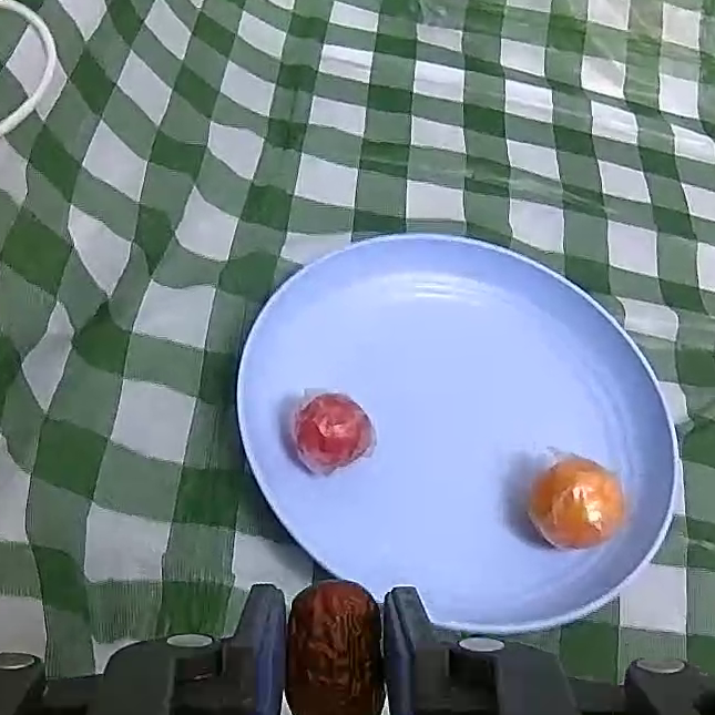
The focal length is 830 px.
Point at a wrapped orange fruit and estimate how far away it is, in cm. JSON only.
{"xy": [576, 502], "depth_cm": 32.4}
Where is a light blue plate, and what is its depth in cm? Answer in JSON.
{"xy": [452, 332], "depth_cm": 39.0}
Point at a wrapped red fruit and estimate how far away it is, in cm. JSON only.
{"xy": [333, 433], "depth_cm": 32.5}
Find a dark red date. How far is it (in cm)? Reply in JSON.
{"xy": [337, 662], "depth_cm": 12.8}
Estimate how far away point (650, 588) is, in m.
0.338
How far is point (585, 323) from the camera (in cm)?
39.1
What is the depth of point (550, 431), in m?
0.369
